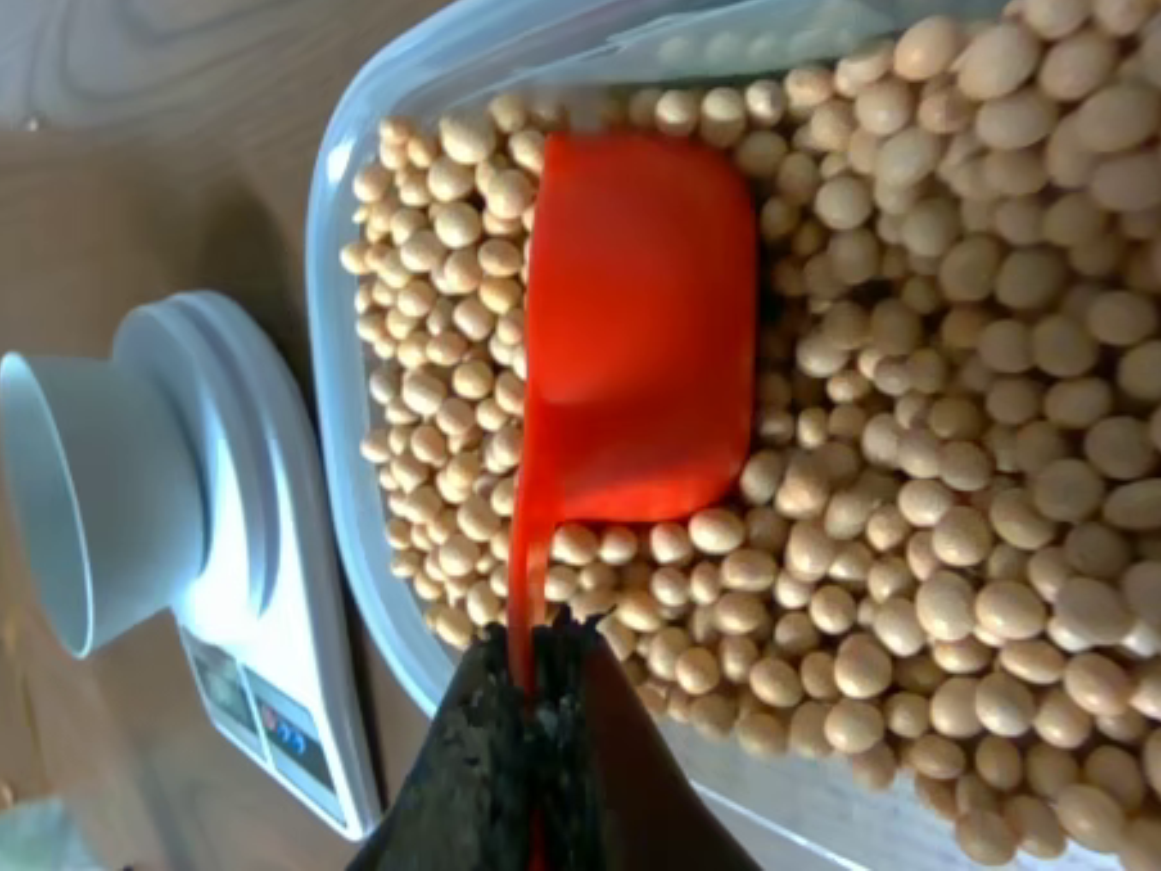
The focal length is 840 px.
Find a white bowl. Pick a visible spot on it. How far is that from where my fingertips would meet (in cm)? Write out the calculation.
Where the fingertips would meet: at (514, 710), depth: about 9.5 cm
White bowl: at (93, 445), depth: about 28.1 cm
Ahead = object depth - fingertip depth = 28.1 - 9.5 = 18.6 cm
Right of the fingertips: about -14.3 cm
Down from the fingertips: about -2.1 cm
Distance = sqrt(ahead^2 + right^2 + down^2) = sqrt(18.6^2 + (-14.3)^2 + (-2.1)^2) = 23.6 cm
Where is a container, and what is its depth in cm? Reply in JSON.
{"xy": [612, 14], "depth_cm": 10.3}
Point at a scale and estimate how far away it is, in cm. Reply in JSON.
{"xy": [258, 602], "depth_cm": 31.5}
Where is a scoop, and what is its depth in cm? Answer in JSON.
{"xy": [640, 322], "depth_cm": 10.4}
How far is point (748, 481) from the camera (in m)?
0.12
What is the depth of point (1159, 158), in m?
0.08
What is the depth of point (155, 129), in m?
0.39
